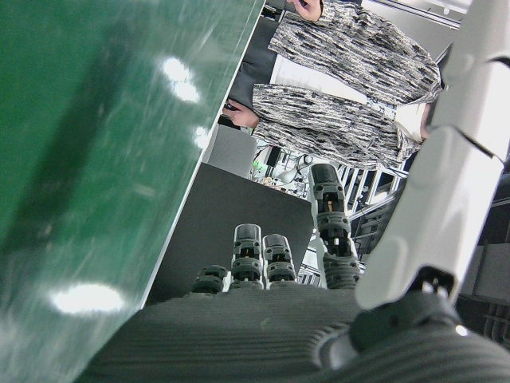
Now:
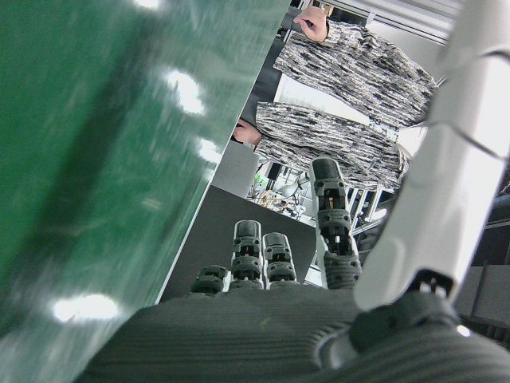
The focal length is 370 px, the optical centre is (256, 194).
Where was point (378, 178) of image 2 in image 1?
[376, 157]
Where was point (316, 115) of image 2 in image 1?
[313, 95]
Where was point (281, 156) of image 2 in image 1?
[279, 139]
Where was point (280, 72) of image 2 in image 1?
[275, 53]
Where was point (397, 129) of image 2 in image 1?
[394, 107]
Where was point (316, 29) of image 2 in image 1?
[310, 8]
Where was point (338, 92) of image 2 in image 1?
[334, 71]
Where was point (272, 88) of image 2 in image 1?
[267, 69]
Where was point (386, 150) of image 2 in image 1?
[384, 128]
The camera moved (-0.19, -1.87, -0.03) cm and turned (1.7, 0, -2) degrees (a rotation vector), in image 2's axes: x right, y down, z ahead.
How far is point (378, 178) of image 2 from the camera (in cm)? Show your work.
Same point in image 1: (376, 157)
Lens distortion: small
With the camera's turn undone = (376, 157) rotated by (-1.7, 0, 2) degrees = (377, 172)
Parallax in y = 172 - 178 = -6 px, too small to triangulate
Estimated depth: about 122.9 cm
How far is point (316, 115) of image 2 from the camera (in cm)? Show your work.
Same point in image 1: (313, 95)
Lens distortion: small
With the camera's turn undone = (313, 95) rotated by (-1.7, 0, 2) degrees = (316, 109)
Parallax in y = 109 - 115 = -6 px, too small to triangulate
Estimated depth: about 122.5 cm
